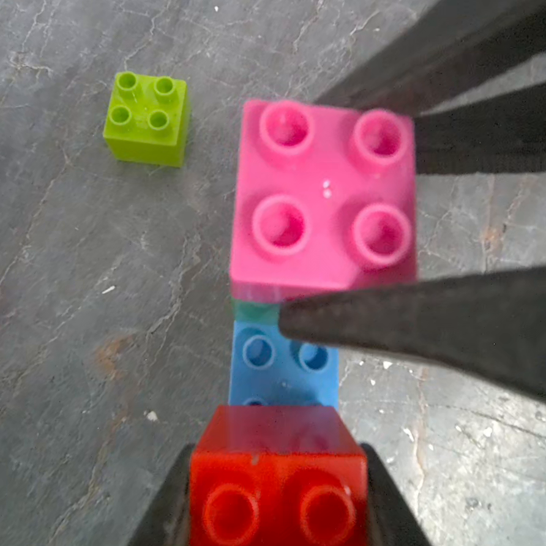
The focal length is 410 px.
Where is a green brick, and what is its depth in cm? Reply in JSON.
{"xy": [147, 119], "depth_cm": 17.5}
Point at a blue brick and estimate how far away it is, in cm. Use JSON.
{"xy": [282, 371], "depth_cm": 11.8}
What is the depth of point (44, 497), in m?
0.156
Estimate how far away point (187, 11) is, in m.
0.221
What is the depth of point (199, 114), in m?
0.205
